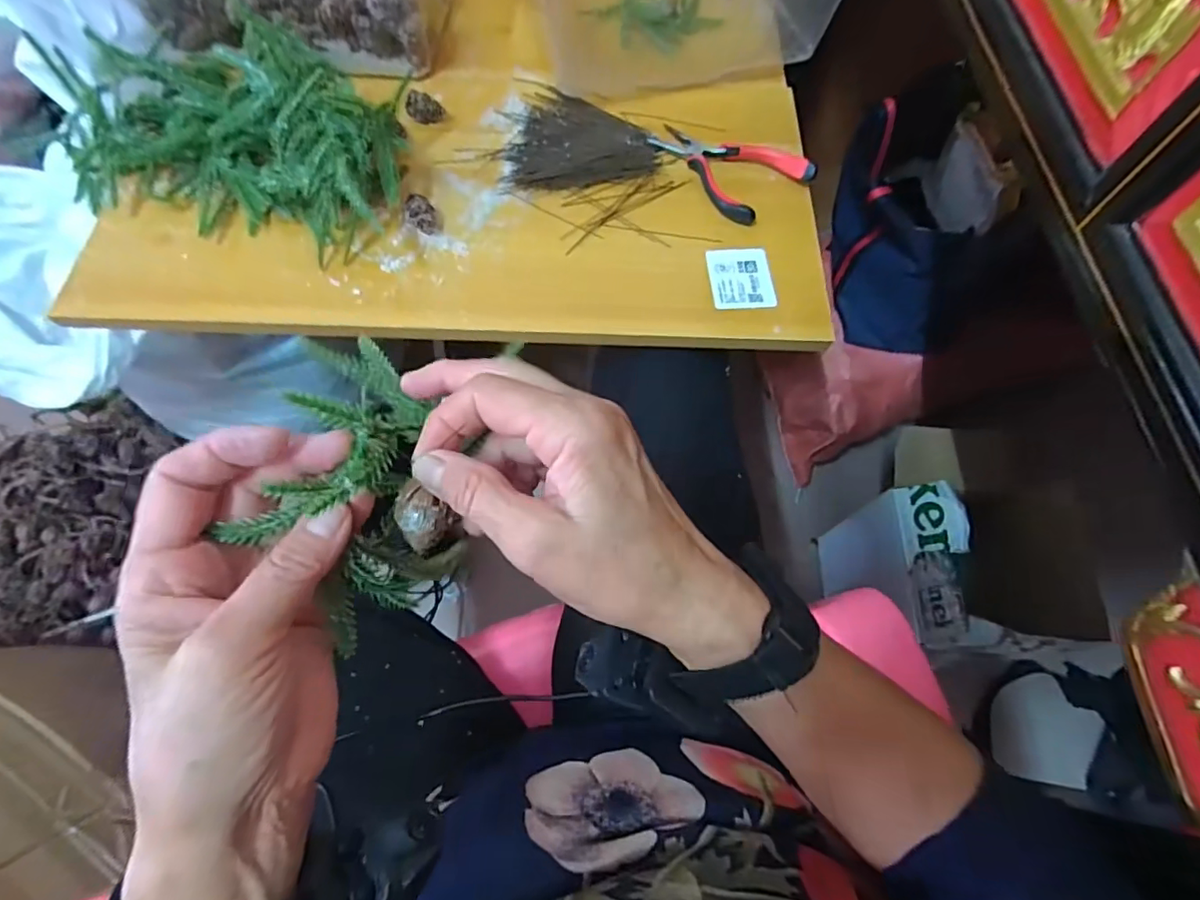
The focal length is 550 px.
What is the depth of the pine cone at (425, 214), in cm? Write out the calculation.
Edges: (423, 195), (423, 234)
Real size across the line of sight ≈ 3.1 cm
Size in the image = 234 − 195 = 39 px
Distance = focal length × real size / size in the image = 550 × 3.1 / 39 = 43.7 cm
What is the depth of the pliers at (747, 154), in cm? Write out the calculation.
Edges: (647, 142), (815, 175)
Real size across the line of sight ≈ 15.1 cm
Size in the image = √((815 − 647)² + (175 − 142)²) = 171 px
Distance = focal length × real size / size in the image = 550 × 15.1 / 171 = 48.6 cm
